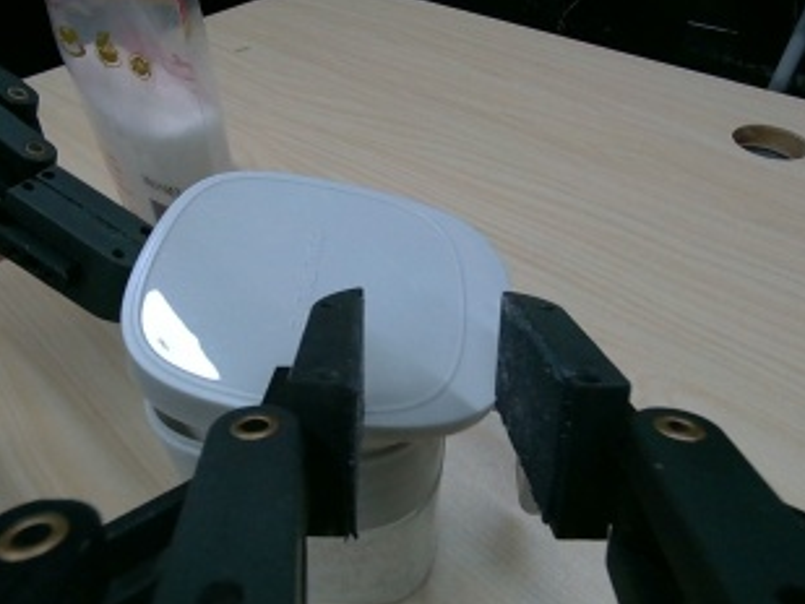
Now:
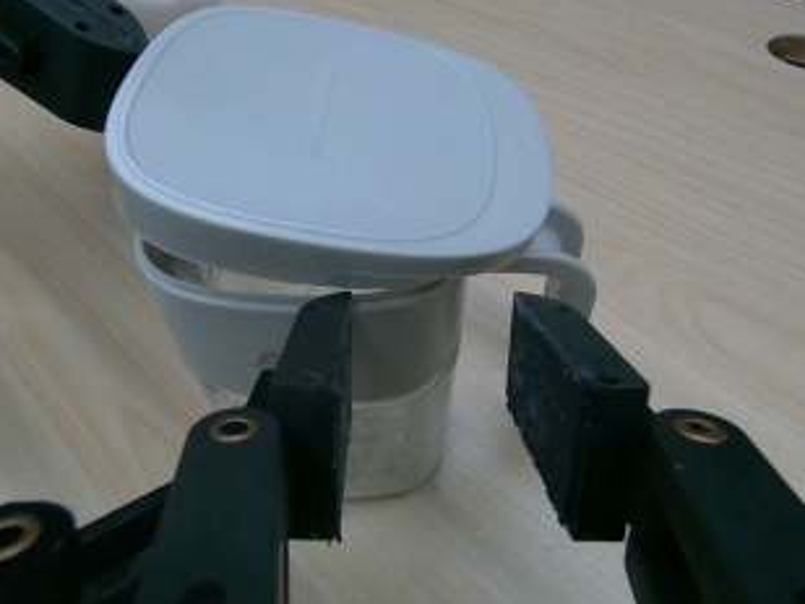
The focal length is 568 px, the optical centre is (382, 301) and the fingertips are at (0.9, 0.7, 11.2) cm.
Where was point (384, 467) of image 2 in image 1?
[375, 582]
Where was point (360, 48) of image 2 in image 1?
[351, 205]
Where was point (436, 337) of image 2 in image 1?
[422, 465]
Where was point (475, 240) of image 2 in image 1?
[446, 407]
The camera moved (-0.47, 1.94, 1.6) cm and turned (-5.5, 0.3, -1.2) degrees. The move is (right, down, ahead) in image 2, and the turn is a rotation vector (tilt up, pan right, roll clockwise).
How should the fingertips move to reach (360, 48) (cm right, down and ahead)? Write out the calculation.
In image 1: (351, 205)
Lens distortion: small
Without the rotation = (351, 205) rotated by (5.5, -0.3, 1.2) degrees = (350, 147)
Shift in y = 147 - 48 = 99 px
Pixels from centre = 147 - 301 = -154 px
Depth = (focal length · move down - pixels from centre · move ahead) / shift = (568 · 1.94 - (-154) · 1.6) / 99 = (1101.92 - (-246.4)) / 99 = 1348.32 / 99 = 13.6 cm
Right of the camera = (x - centre x) · depth / focal length = (360 - 382) · 13.6 / 568 = -0.5 cm
Down from the camera = (y - centre y) · depth / focal length = (48 - 301) · 13.6 / 568 = -6.1 cm
From the fingertips = (right, down, depth) - fingertips = (-0.5, -6.1, 13.6) - (0.9, 0.7, 11.2) = (-1.4, -6.8, 2.4) cm
Would the fingertips close on that exact spot? no
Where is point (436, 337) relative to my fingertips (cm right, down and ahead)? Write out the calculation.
In image 1: (422, 465)
Lens distortion: small
Without the rotation = (422, 465) rotated by (5.5, -0.3, 1.2) degrees = (415, 408)
Shift in y = 408 - 337 = 71 px
Pixels from centre = 408 - 301 = 107 px
Depth = (focal length · move down - pixels from centre · move ahead) / shift = (568 · 1.94 - 107 · 1.6) / 71 = (1101.92 - 171.2) / 71 = 930.72 / 71 = 13.1 cm
Right of the camera = (x - centre x) · depth / focal length = (436 - 382) · 13.1 / 568 = 1.2 cm
Down from the camera = (y - centre y) · depth / focal length = (337 - 301) · 13.1 / 568 = 0.8 cm
From the fingertips = (right, down, depth) - fingertips = (1.2, 0.8, 13.1) - (0.9, 0.7, 11.2) = (0.3, 0.1, 1.9) cm
Would the fingertips close on that exact spot? no
